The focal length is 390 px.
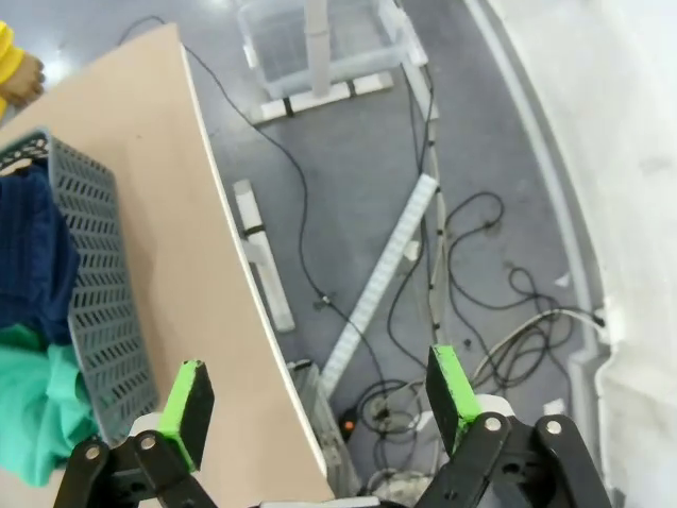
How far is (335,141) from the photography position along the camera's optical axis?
1269 millimetres

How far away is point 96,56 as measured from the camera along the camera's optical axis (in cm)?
128.3

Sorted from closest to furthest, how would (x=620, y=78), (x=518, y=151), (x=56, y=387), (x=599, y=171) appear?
(x=56, y=387), (x=620, y=78), (x=599, y=171), (x=518, y=151)

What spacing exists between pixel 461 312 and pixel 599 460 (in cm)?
90.9

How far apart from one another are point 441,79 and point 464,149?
27.7 cm

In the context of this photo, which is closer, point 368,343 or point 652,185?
point 652,185

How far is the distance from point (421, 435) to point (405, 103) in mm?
1172

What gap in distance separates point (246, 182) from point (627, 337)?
4.643ft

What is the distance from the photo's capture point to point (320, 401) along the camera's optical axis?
3.753 ft

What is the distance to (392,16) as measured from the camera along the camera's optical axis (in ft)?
3.850

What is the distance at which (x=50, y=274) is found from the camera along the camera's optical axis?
23.1 cm

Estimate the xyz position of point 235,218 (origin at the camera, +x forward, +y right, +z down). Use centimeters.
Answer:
(126.5, -34.5, -12.0)

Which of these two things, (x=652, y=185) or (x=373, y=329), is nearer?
(x=652, y=185)

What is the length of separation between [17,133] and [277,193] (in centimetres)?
91.5

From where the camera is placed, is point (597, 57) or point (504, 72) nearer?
point (597, 57)

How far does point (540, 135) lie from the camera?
123.9cm

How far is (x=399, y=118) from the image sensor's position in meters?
1.270

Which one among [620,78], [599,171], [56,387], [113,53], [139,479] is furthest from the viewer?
[599,171]

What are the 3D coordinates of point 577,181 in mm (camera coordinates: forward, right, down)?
(1152, 829, -257)

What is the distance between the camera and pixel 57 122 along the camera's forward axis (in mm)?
385

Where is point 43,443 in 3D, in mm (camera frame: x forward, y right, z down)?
(233, -255, 162)

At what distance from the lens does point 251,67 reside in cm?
115.2

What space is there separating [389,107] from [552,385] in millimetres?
1171
